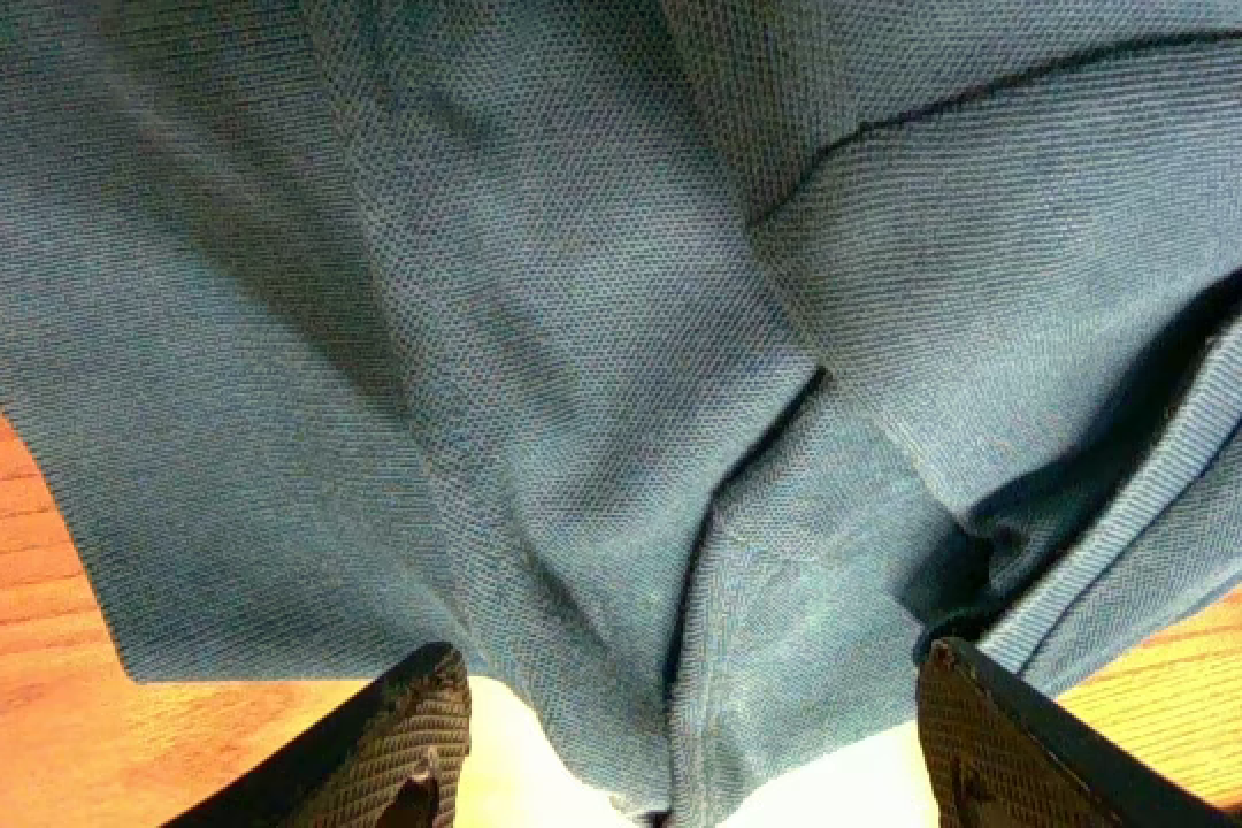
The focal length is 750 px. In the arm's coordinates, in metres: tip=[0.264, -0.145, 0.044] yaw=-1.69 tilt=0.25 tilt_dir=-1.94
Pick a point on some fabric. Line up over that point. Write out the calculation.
Fabric: at (677, 346)
Going straight down, the gripper lands at: (628, 477)
Error right in the image: about 0.009 m
Error up in the image: about 0.024 m
Image right, in the arm's axes = (cos(yaw), sin(yaw)) = (cos(-1.69), sin(-1.69)) = (-0.119, -0.993)
Image up, in the arm's axes = (-sin(yaw), cos(yaw)) = (0.993, -0.119)
Move = error right * image right + error up * image up = 0.009 * (-0.119, -0.993) + 0.024 * (0.993, -0.119) = (0.023, -0.012) m
Goal = tip + move = (0.264, -0.145) + (0.023, -0.012) = (0.287, -0.157) m
Length of the move = sqrt(0.023^2 + (-0.012)^2) = 0.026 m
Lined up to begin with (within 0.02 m)? 0.026 >= 0.02, so no
